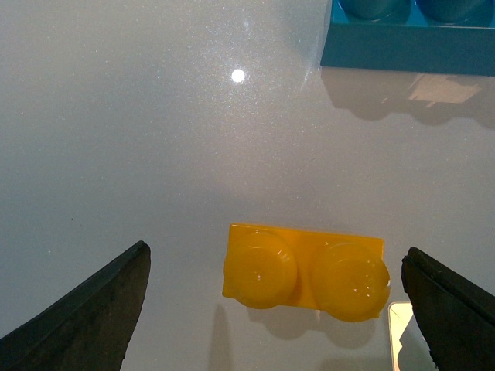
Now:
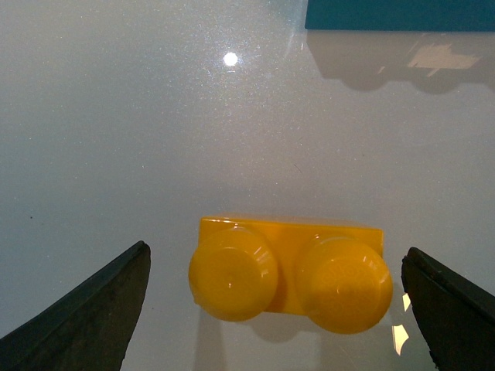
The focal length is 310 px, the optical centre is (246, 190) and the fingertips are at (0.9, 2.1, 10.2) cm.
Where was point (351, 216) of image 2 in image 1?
[357, 229]
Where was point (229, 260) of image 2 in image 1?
[258, 257]
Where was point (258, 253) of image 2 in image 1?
[281, 253]
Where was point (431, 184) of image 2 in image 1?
[426, 203]
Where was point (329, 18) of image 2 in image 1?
[342, 57]
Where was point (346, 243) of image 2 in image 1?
[353, 248]
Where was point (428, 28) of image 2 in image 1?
[426, 70]
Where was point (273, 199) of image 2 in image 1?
[286, 211]
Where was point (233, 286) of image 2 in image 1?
[262, 278]
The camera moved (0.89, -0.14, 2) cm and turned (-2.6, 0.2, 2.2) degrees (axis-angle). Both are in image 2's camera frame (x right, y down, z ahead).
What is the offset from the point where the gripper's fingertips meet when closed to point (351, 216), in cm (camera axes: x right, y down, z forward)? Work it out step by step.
In image 1: (357, 229)
Lens distortion: small
Without the rotation = (357, 229) rotated by (2.6, -0.2, -2.2) degrees = (356, 211)
Parallax in x = 356 − 351 = 5 px, too small to triangulate
Depth ≈ 13.9 cm
Right of the camera = (x − centre x) × depth ÷ focal length = (351 − 246) × 13.9 ÷ 310 = 4.7 cm
Down from the camera = (y − centre y) × depth ÷ focal length = (216 − 190) × 13.9 ÷ 310 = 1.2 cm
Offset = (right, down, depth) − fingertips = (4.7, 1.2, 13.9) − (0.9, 2.1, 10.2) = (3.8, -0.9, 3.7) cm
Would closing now pinch that exact spot? no
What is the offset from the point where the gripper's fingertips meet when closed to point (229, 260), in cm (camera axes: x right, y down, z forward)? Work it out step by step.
In image 1: (258, 257)
Lens distortion: small
Without the rotation = (258, 257) rotated by (2.6, -0.2, -2.2) degrees = (259, 242)
Parallax in x = 259 − 229 = 30 px
Pixels from centre = 259 − 246 = 13 px
Depth = (focal length × move right − pixels from centre × move ahead) ÷ parallax = (310 × 0.89 − 13 × 2) ÷ 30 = (275.9 − 26) ÷ 30 = 249.9 ÷ 30 = 8.3 cm
Right of the camera = (x − centre x) × depth ÷ focal length = (229 − 246) × 8.3 ÷ 310 = -0.5 cm
Down from the camera = (y − centre y) × depth ÷ focal length = (260 − 190) × 8.3 ÷ 310 = 1.9 cm
Offset = (right, down, depth) − fingertips = (-0.5, 1.9, 8.3) − (0.9, 2.1, 10.2) = (-1.4, -0.2, -1.9) cm
Would closing now pinch that exact spot? maybe
